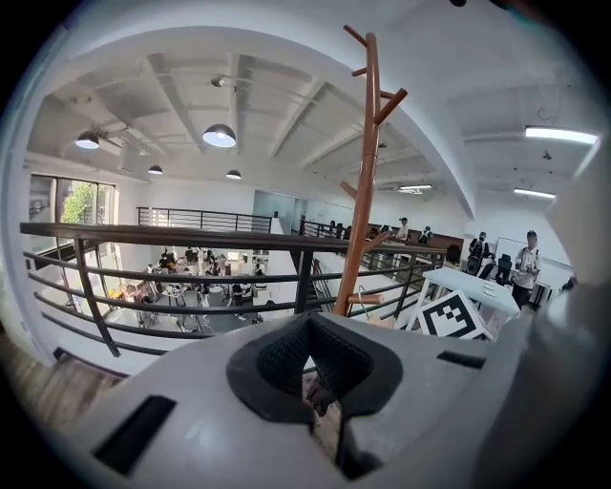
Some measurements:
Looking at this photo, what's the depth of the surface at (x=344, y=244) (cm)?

Looks like 84.3 cm.

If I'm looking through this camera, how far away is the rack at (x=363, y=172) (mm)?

Approximately 264 mm.

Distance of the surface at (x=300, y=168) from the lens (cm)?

The depth is 600.7 cm.

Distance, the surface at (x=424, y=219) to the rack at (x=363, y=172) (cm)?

I get 648.0 cm.

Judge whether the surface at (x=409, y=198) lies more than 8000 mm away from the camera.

nope

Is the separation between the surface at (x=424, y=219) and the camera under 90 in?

nope

